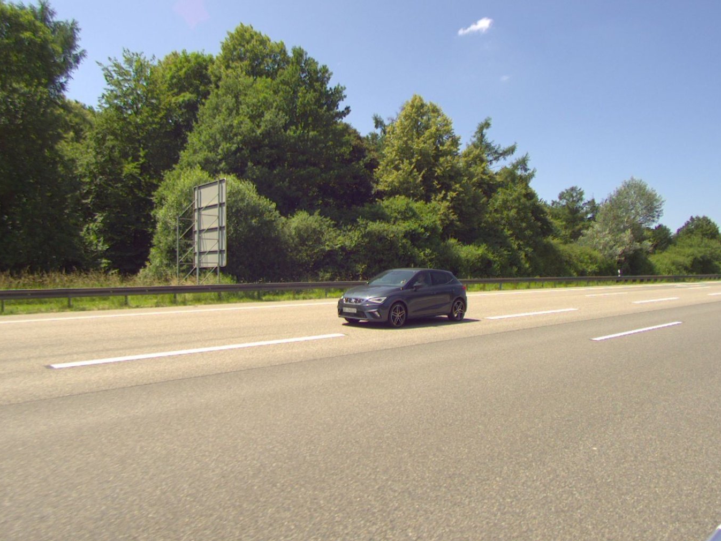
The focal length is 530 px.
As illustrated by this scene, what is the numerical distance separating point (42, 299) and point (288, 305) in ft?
31.4

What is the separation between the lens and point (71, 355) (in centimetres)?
837

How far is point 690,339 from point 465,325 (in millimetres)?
4601

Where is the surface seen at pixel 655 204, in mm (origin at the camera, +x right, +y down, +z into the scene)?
(32453, -7072, 62392)

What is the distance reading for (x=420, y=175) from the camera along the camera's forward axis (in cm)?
4625

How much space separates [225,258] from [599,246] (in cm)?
5048

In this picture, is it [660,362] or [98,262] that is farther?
[98,262]

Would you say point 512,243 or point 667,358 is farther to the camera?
point 512,243

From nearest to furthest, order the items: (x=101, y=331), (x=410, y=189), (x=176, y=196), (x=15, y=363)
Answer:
(x=15, y=363)
(x=101, y=331)
(x=176, y=196)
(x=410, y=189)

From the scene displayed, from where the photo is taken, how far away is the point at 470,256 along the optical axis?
42.8 m

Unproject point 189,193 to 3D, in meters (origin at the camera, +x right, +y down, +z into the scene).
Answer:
(-9.04, -3.91, 27.33)

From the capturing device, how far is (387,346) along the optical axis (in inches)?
394

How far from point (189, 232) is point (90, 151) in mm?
21562

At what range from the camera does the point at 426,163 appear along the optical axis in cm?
4716

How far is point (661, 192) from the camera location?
62.9 m

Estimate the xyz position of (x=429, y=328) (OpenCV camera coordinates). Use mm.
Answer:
(1635, 1331, 13054)

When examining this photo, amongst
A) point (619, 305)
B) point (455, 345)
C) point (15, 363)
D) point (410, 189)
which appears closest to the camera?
point (15, 363)

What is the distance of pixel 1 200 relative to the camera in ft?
93.8

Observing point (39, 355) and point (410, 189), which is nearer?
point (39, 355)

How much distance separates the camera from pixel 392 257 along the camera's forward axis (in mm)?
36993

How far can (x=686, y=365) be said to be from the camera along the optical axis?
8.62 m

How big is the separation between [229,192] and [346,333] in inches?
715

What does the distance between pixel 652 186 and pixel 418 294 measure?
58086mm
